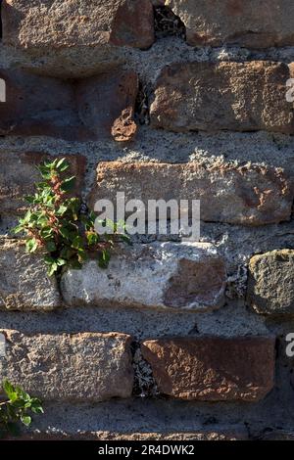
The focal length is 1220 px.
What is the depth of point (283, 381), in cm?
147.1
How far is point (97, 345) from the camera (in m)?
1.449
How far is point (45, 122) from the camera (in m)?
1.482
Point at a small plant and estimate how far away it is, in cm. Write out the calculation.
Position in the image: (65, 223)
Edges: (38, 166), (101, 267)
Apparent size = sqrt((101 - 38)^2 + (267 - 166)^2) = 119 px
Real size: about 14.0 cm
Depth = focal length * real size / apparent size = 1220 * 14.0 / 119 = 143.5 cm
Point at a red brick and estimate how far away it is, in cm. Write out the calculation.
Position in the image: (213, 367)
Edges: (150, 364), (273, 370)
Apparent size = sqrt((273 - 150)^2 + (370 - 364)^2) = 123 px
Real size: about 14.6 cm
Depth = focal length * real size / apparent size = 1220 * 14.6 / 123 = 144.8 cm
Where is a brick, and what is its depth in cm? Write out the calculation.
Position in the image: (153, 278)
Edges: (61, 284), (225, 274)
Apparent size = sqrt((225 - 61)^2 + (284 - 274)^2) = 164 px
Real size: about 19.6 cm
Depth = focal length * real size / apparent size = 1220 * 19.6 / 164 = 145.8 cm
